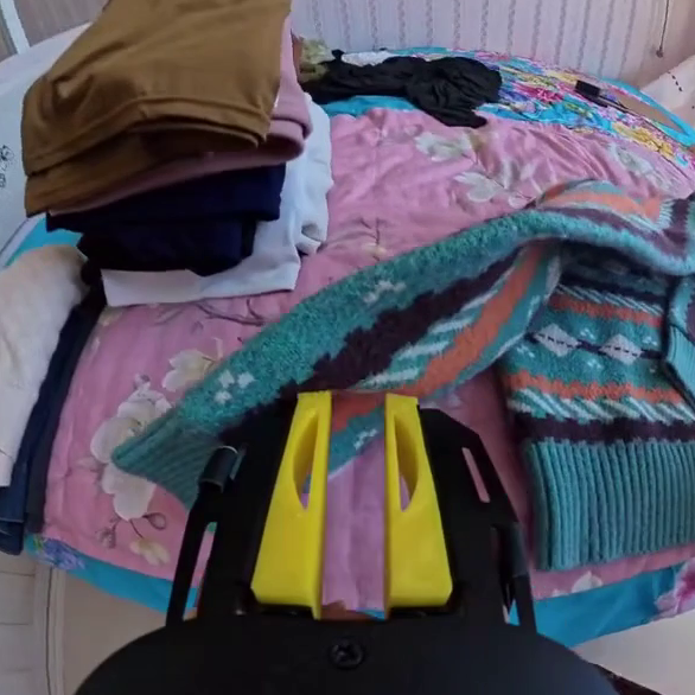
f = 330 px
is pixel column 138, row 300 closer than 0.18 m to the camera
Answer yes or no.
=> No.
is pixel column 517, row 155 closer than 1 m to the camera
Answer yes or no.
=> Yes.
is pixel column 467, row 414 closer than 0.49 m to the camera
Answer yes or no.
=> Yes.
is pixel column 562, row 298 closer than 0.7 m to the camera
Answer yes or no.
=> Yes.
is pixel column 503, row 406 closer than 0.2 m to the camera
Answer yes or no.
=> No.
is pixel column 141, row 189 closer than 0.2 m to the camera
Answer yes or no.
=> No.
